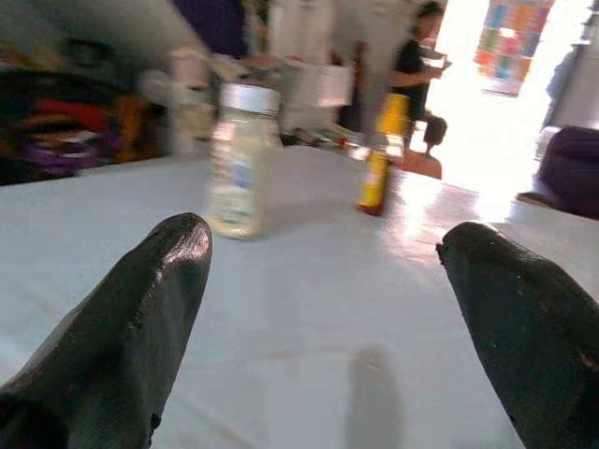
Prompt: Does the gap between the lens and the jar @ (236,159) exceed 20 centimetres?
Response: Yes.

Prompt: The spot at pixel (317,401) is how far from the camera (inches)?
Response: 7.7 inches.

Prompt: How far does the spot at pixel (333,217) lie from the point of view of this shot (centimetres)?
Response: 47.8 centimetres.

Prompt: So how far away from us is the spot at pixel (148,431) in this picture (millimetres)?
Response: 70 millimetres.

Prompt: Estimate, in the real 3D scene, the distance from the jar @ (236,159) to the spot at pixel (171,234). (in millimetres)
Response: 261 millimetres.

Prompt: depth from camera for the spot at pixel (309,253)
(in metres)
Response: 0.362 metres.

